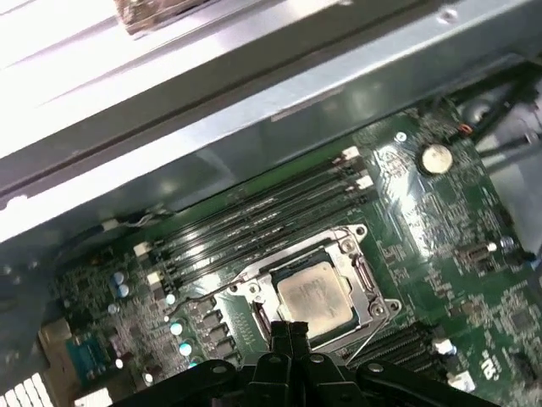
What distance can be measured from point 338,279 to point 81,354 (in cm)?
17.6

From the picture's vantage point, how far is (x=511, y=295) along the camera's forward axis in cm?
22.5

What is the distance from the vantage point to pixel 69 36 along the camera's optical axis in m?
0.26

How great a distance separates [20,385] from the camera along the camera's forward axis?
179 mm

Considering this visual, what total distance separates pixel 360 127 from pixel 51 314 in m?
0.23

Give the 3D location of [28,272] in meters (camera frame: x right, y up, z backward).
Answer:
(-0.128, -0.035, -0.177)

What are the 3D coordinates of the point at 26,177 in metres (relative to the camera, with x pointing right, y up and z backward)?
(-0.060, 0.007, -0.082)

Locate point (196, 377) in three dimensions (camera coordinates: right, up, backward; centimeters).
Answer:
(-2.2, -5.2, -10.3)

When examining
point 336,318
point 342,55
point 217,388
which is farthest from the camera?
point 336,318

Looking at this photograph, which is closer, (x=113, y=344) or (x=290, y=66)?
(x=290, y=66)

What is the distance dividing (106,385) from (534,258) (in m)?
0.27

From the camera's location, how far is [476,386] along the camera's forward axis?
0.22 metres

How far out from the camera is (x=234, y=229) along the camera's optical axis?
0.748ft

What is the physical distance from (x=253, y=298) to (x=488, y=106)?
0.22 m

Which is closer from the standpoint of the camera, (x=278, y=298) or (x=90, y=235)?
(x=90, y=235)

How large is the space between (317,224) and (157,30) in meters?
0.19

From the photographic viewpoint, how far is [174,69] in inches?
10.23

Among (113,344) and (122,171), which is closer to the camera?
(122,171)

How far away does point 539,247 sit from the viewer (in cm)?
23.9

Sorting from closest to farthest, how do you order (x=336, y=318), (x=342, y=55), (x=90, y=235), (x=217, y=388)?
1. (x=342, y=55)
2. (x=217, y=388)
3. (x=90, y=235)
4. (x=336, y=318)

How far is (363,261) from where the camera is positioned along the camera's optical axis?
221 mm

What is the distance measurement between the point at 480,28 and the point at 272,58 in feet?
0.19

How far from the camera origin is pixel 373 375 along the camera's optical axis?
104 millimetres
